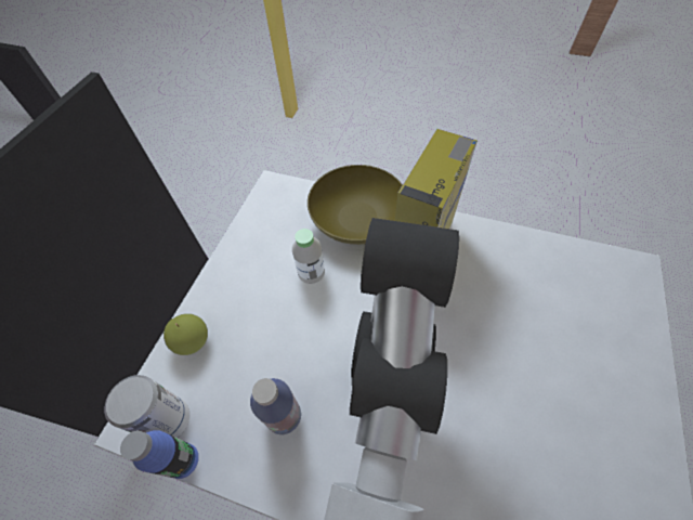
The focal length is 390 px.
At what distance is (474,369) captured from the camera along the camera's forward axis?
2.046ft

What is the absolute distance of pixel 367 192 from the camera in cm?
82.9

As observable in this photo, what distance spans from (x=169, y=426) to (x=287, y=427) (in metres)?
0.163

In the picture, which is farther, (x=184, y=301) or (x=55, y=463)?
(x=55, y=463)

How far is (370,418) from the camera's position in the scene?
40.1 centimetres

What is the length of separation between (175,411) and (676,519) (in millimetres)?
683

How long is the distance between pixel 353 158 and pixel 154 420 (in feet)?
5.910

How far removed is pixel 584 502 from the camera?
1.710 ft

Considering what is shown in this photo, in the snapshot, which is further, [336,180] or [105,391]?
[105,391]

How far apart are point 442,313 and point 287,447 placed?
0.331 meters

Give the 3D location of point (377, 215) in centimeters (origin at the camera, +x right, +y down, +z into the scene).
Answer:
(6.4, -9.3, 80.2)

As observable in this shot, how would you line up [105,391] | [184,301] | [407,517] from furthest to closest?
[105,391]
[184,301]
[407,517]

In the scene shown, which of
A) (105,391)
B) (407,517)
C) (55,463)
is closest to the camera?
(407,517)

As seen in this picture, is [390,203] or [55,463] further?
[55,463]

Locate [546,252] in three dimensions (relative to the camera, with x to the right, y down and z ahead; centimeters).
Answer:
(38.1, -1.3, 74.2)

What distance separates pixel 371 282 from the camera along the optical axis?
41.0cm

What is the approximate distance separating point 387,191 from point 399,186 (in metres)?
0.033

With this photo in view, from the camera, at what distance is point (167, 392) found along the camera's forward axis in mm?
538

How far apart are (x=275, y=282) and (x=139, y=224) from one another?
0.543 metres

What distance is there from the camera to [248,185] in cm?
202.6

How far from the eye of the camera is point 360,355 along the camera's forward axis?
41.3 cm

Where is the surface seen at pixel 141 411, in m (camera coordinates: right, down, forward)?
(-0.257, 0.189, 0.487)

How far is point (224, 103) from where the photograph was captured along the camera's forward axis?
95.55 inches
